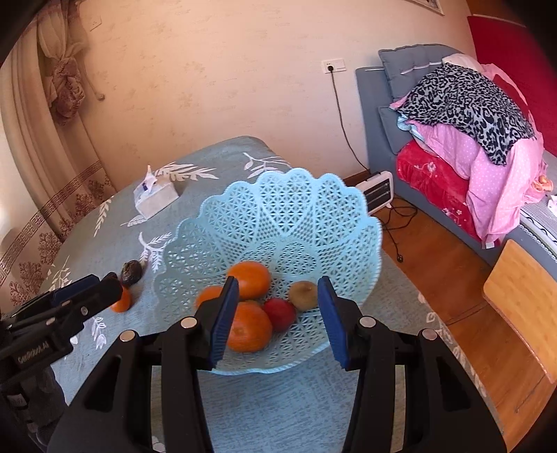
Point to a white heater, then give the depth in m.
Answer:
[378,188], 1.196 m

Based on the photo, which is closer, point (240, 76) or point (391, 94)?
point (240, 76)

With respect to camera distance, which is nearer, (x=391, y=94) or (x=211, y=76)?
(x=211, y=76)

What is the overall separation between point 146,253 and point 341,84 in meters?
1.439

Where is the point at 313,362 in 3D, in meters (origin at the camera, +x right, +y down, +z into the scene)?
(0.028, 0.100, 0.136)

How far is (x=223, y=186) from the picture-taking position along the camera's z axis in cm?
40.7

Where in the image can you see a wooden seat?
[522, 296]

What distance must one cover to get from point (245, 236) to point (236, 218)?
0.025 m

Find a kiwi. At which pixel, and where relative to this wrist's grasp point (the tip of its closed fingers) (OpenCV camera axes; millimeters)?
(303, 295), offset (21, 18, 38)

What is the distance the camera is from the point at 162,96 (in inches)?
34.70

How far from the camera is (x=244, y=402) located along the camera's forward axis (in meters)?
0.125

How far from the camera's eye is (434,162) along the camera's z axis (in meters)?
0.913

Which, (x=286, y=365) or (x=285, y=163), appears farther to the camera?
(x=285, y=163)

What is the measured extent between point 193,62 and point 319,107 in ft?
2.689

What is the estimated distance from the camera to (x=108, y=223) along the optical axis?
45.9cm

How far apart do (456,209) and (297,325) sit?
45.73 inches

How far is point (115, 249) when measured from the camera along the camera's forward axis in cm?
35.5

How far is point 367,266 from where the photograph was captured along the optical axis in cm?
14.8

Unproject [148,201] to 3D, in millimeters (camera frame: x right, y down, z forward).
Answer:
(-267, -57, 390)

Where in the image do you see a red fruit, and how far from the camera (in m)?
(280, 314), 0.160 m

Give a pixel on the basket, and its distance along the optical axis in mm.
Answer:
[279, 181], 252 mm

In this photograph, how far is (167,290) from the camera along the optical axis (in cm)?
18.7
